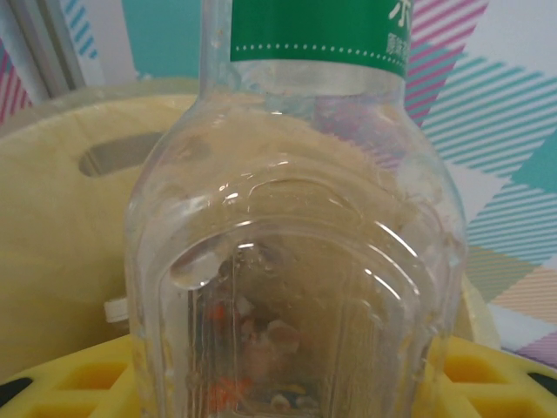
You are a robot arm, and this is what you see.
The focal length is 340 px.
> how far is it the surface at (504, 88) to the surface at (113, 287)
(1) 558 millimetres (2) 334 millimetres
2
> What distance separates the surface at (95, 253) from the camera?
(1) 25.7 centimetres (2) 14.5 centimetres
1
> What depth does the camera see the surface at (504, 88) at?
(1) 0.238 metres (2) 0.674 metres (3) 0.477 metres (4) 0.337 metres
1
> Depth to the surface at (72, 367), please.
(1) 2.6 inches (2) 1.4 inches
1
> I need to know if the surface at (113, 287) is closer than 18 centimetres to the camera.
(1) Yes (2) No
2
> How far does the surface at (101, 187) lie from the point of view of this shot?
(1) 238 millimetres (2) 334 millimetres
1
